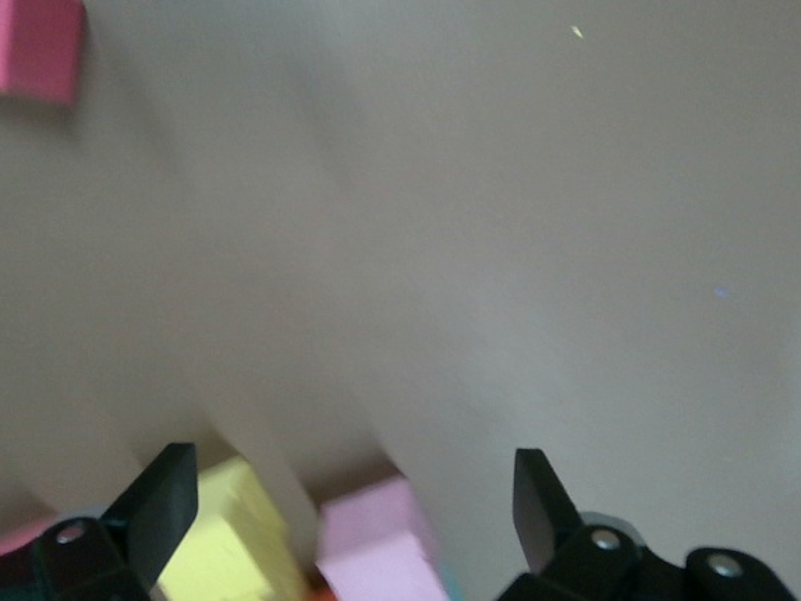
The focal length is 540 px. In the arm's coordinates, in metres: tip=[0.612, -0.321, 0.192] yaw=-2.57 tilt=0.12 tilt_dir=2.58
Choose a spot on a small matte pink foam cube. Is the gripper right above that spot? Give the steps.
Small matte pink foam cube: at (10, 25)
Spot straight below the gripper: (359, 309)
Error right in the picture: about -0.163 m
Error up in the picture: about 0.162 m
Picture right, in the arm's axes = (cos(yaw), sin(yaw)) = (cos(-2.57), sin(-2.57)) = (-0.841, -0.541)
Picture up, in the arm's axes = (-sin(yaw), cos(yaw)) = (0.541, -0.841)
Move = error right * picture right + error up * picture up = -0.163 * (-0.841, -0.541) + 0.162 * (0.541, -0.841) = (0.225, -0.048) m
Goal = tip + move = (0.612, -0.321) + (0.225, -0.048) = (0.837, -0.369) m
Length of the move = sqrt(0.225^2 + (-0.048)^2) = 0.230 m
Lined up (within 0.02 m)? 0.230 >= 0.02, so no
